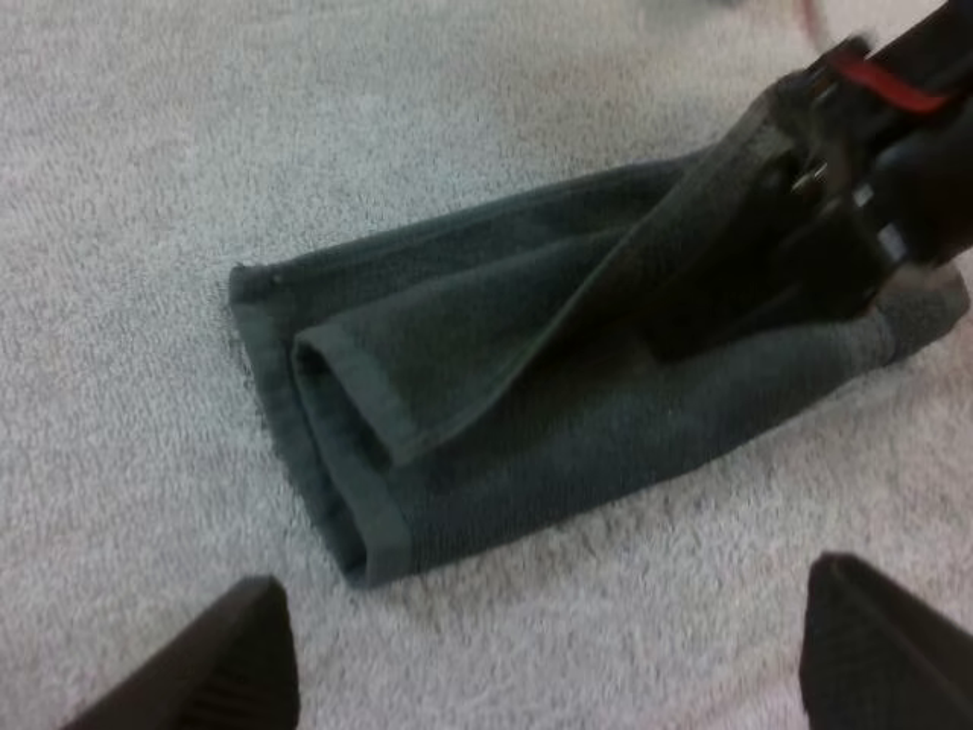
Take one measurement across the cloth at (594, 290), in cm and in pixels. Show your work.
Real span ≈ 12.4 cm
Opposite edges: (561, 186), (657, 481)
Span in pixels = √((657 − 561)² + (481 − 186)²) = 310 px
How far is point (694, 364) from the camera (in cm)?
35.1
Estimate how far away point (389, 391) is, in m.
0.309
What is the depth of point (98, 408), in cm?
27.7
